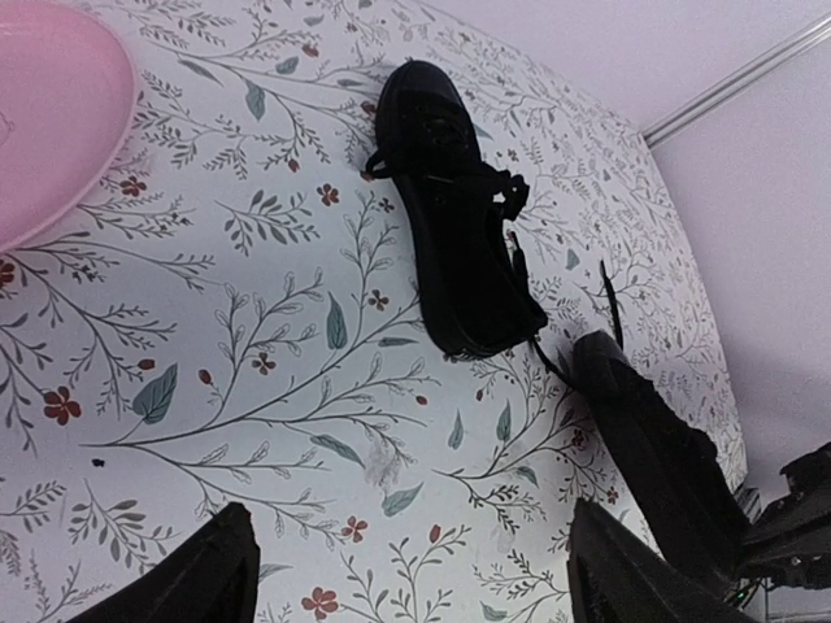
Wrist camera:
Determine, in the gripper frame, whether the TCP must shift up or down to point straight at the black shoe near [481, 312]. down
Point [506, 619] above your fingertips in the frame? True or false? False
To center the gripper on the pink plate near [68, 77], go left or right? left
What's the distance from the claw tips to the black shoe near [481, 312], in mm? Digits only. 182
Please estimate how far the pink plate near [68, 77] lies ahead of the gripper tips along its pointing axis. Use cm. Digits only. 17.1
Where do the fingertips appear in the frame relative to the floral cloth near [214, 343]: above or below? Below
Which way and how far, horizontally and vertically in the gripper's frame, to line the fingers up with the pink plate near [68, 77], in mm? left by 214, up by 132
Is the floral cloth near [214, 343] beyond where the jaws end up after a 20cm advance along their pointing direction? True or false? False
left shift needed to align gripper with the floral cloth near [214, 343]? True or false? True
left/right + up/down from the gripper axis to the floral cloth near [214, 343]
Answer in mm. left by 103, down by 23
